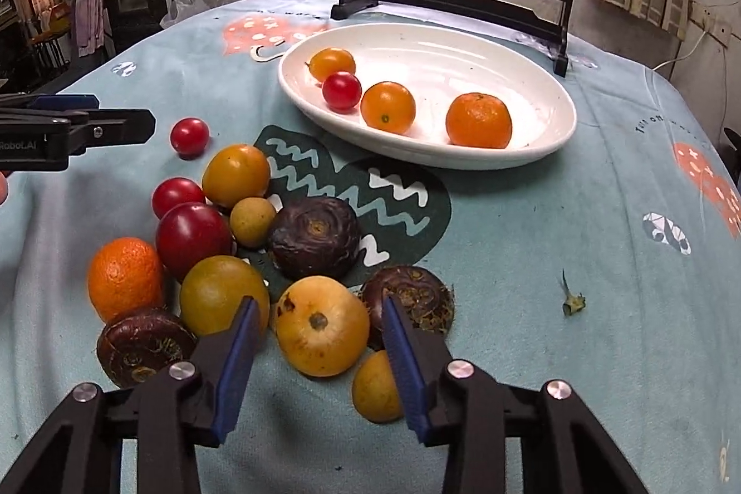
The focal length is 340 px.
estimated width of the cherry tomato @ (340, 89): 1 inch.
the white oval plate distance from viewpoint: 13 inches.
more distant: the yellow round fruit @ (322, 326) or the cherry tomato @ (340, 89): The cherry tomato.
